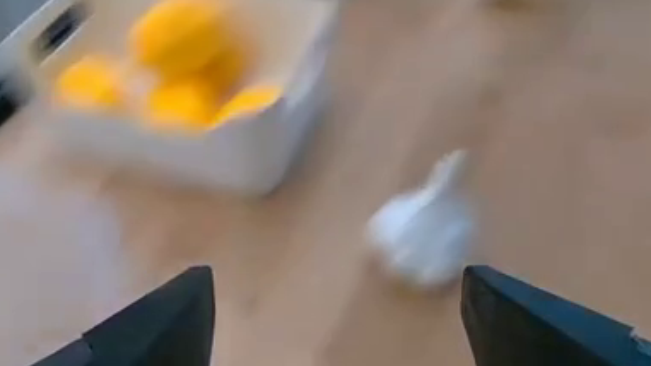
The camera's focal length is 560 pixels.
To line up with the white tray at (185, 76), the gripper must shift left.
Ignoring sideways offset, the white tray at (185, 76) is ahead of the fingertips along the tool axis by 11.0 in.
